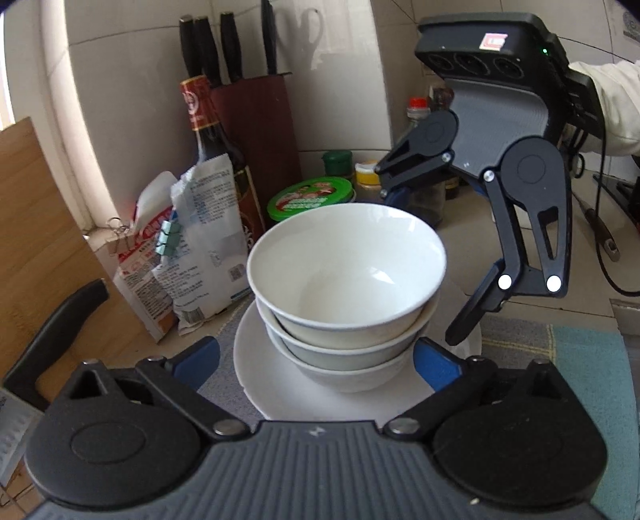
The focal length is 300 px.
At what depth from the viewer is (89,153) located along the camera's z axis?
0.25m

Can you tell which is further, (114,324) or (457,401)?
(114,324)

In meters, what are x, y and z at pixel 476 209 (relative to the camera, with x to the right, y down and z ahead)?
(0.238, -0.089, 0.395)

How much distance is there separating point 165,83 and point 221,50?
0.10m

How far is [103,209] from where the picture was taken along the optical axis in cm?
30.2

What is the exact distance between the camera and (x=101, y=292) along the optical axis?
7.48 inches

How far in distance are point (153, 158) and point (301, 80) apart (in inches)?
8.83

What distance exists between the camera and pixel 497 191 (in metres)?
0.13

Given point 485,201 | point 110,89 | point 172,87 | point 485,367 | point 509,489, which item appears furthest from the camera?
point 485,201

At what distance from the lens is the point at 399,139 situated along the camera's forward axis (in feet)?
1.18

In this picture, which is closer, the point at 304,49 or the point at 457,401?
the point at 457,401

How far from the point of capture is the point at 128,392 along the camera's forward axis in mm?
78

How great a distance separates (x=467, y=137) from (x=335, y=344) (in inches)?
5.77

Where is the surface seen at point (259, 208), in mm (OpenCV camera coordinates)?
(-66, -69, 335)

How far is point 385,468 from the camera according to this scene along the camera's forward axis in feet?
0.15

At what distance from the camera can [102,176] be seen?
26.1cm

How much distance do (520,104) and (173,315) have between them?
1.135 ft

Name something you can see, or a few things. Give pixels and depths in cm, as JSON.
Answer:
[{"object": "plate", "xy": [275, 383], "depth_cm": 19.4}]
